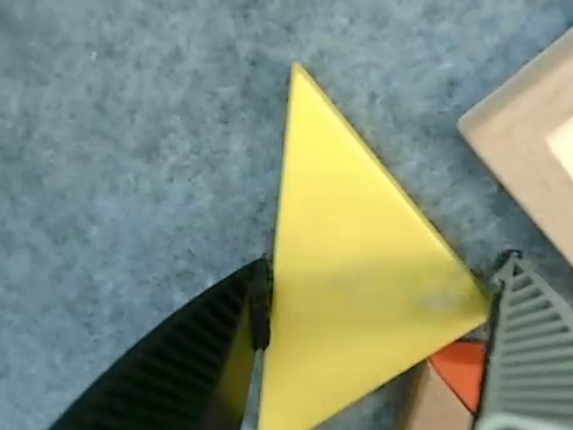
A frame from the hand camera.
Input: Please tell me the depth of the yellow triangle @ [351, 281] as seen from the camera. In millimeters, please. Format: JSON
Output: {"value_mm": 117}
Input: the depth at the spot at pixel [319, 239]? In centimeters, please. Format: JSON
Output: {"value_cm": 11.4}
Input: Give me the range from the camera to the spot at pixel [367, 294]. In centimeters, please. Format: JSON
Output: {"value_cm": 11.7}
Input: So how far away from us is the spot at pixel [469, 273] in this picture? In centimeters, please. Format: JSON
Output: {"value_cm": 11.6}
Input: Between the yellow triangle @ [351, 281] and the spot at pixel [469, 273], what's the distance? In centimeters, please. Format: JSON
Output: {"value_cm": 2.4}
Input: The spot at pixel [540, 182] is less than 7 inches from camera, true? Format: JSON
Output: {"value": true}
